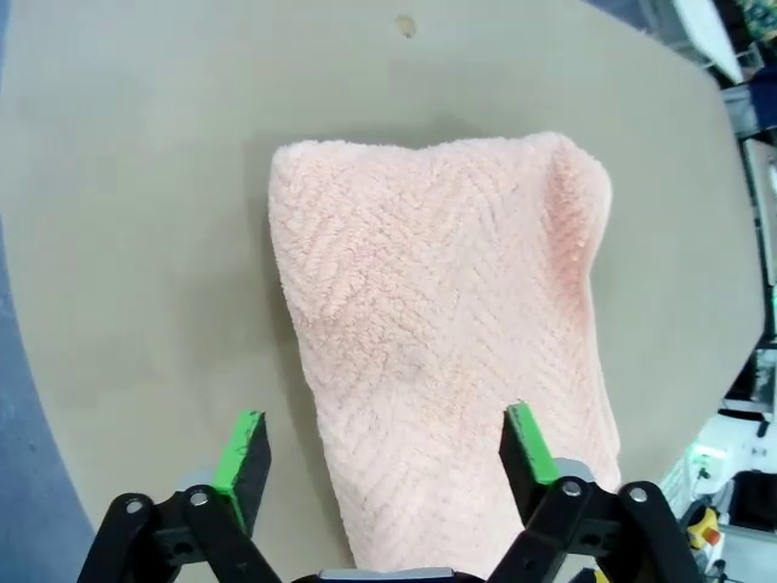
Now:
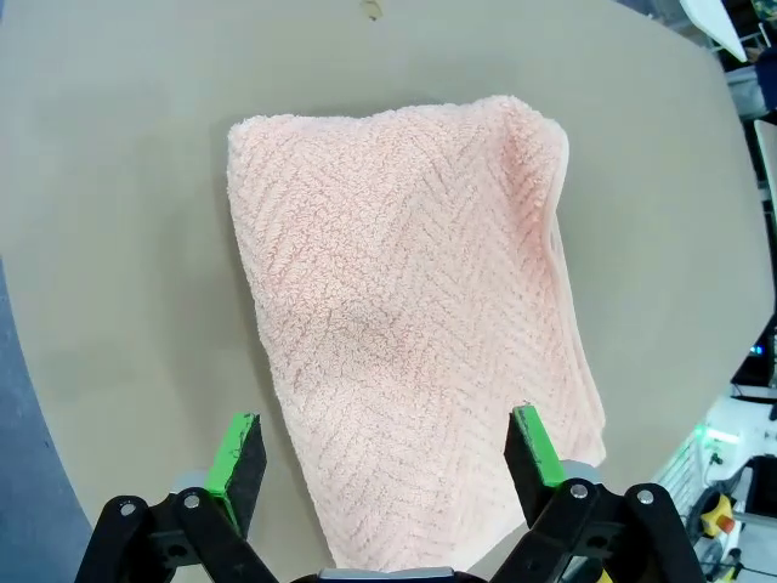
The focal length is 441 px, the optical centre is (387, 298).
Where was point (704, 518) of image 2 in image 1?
[690, 530]
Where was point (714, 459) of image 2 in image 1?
[702, 474]
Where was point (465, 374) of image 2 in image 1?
[498, 406]
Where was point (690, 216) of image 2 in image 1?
[691, 240]
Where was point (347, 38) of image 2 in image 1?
[383, 56]
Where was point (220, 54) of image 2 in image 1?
[254, 65]
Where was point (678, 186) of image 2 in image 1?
[681, 211]
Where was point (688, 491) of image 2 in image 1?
[676, 503]
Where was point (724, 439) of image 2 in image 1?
[712, 454]
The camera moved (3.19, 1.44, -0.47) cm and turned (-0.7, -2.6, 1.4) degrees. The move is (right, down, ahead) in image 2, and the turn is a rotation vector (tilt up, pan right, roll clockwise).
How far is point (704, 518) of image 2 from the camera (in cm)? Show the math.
In image 1: (690, 530)
Lens distortion: too large to triangulate
Estimated depth ≈ 75.1 cm
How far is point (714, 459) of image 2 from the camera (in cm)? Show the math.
In image 1: (702, 474)
Lens distortion: too large to triangulate
Estimated depth ≈ 72.8 cm
